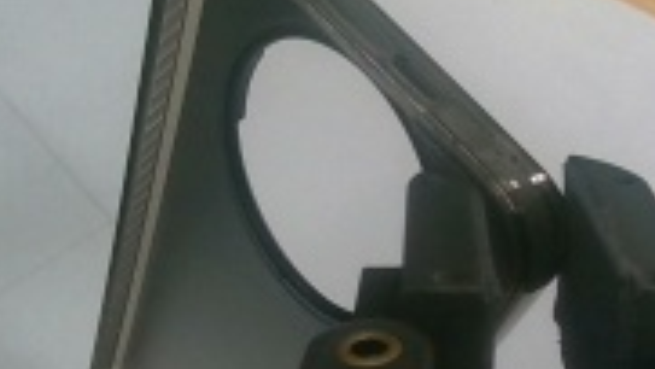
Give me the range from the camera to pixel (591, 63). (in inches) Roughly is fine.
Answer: 16 inches, roughly.
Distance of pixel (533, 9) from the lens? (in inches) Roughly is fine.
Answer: Somewhere near 18 inches.
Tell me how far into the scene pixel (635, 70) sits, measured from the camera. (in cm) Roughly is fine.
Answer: About 41 centimetres from the camera.
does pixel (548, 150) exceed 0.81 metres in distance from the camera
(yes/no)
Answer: no
